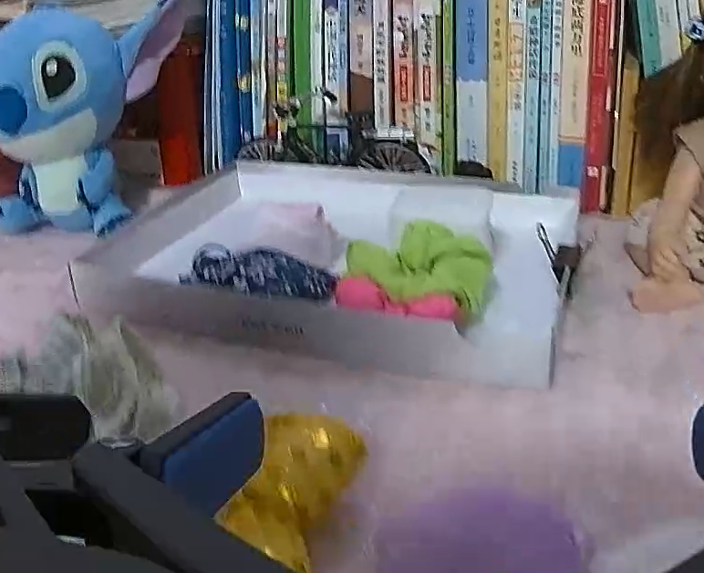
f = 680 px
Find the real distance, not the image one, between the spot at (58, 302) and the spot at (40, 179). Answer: 5.9 inches
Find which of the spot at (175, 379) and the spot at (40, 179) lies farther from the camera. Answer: The spot at (40, 179)
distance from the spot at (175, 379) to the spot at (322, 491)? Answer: 5.6 inches
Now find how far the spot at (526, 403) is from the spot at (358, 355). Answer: 3.5 inches
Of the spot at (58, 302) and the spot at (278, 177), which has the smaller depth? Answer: The spot at (58, 302)
